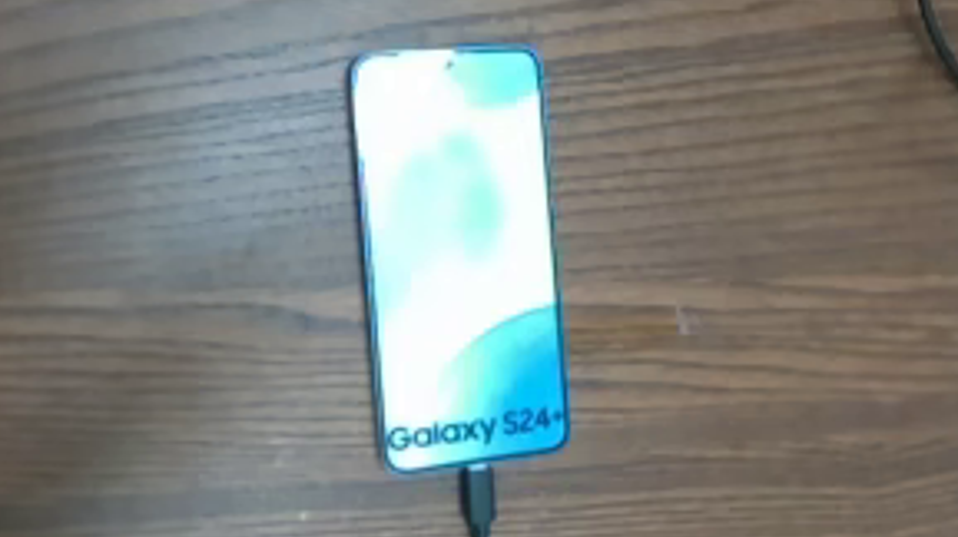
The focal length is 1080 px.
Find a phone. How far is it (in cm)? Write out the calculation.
Location: (465, 333)
Endpoints: (443, 50), (475, 463)
Size in the image = sqrt((475 - 443)**2 + (463 - 50)**2) = 414 px
True size ~ 15.7 cm
Distance = focal length * true size / size in the image = 1080 * 15.7 / 414 = 41.0 cm
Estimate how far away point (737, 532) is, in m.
0.45
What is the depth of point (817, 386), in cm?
46.1
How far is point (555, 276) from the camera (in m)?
0.42
